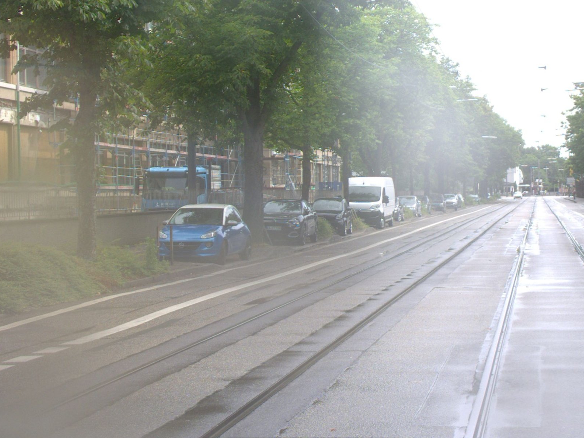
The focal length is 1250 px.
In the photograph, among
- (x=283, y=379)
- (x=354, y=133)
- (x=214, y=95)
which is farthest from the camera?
(x=354, y=133)

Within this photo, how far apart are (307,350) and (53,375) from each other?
257cm

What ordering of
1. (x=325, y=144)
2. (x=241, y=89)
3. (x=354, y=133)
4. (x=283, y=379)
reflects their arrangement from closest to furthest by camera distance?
(x=283, y=379)
(x=241, y=89)
(x=325, y=144)
(x=354, y=133)

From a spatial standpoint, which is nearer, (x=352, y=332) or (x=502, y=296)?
(x=352, y=332)

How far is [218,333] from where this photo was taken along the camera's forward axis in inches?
558

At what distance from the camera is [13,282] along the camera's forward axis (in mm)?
18813

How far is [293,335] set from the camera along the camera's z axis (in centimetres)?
1362

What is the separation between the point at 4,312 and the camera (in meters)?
17.8

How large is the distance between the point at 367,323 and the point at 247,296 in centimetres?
482

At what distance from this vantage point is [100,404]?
921cm

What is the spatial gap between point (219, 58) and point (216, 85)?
3.05 meters

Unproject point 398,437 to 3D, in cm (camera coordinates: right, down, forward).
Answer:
(67, 136, 782)

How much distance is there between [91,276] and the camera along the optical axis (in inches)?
843

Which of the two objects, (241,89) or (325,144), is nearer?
(241,89)

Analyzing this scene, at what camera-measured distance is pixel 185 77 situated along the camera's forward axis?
106ft

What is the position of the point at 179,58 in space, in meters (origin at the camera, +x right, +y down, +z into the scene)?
(-2.92, -4.16, 32.61)

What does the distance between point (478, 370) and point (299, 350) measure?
2253 mm

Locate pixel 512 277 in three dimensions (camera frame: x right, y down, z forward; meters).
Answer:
(3.95, 1.04, 22.40)

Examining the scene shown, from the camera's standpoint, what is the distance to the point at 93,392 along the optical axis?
9.76 m

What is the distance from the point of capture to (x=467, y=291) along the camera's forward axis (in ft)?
62.8

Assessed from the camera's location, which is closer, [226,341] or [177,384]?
[177,384]

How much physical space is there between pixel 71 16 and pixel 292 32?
1228cm

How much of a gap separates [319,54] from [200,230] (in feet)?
27.9
